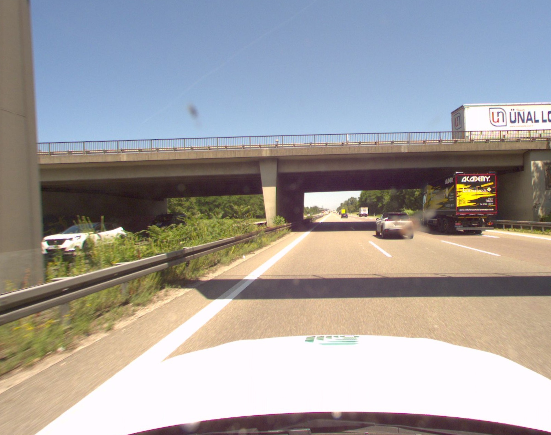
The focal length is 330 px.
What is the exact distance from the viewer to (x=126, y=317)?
5.50m

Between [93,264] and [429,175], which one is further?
[429,175]

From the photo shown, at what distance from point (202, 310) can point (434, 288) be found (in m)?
4.29

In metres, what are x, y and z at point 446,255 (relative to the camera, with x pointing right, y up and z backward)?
(5.92, -1.31, -10.77)

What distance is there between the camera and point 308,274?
8295mm

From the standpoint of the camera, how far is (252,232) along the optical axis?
15.3 meters

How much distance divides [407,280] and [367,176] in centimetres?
2843

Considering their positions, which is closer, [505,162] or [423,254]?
[423,254]

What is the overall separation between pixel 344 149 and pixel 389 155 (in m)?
3.89

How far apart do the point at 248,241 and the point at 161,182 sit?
2129 centimetres

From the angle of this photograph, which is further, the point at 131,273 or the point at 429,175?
the point at 429,175

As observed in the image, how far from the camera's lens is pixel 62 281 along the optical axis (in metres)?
5.14

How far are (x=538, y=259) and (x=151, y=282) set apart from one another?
1081cm

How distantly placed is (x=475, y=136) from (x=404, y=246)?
1884 centimetres

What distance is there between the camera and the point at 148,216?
50507 millimetres

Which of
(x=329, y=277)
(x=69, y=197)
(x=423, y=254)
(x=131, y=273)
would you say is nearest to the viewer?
(x=131, y=273)

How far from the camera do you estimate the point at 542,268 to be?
7.75 m

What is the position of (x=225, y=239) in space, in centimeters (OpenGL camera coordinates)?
(-157, -70, -1157)

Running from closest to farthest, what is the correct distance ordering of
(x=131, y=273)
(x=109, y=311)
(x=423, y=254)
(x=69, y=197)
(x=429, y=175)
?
(x=109, y=311)
(x=131, y=273)
(x=423, y=254)
(x=429, y=175)
(x=69, y=197)

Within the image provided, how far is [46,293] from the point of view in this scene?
4.47 meters

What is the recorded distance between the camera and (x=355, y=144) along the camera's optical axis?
26.2m

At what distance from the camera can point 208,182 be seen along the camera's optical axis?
35.8 m

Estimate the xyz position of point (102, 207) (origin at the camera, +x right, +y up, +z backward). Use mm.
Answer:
(-18929, 1190, -41025)
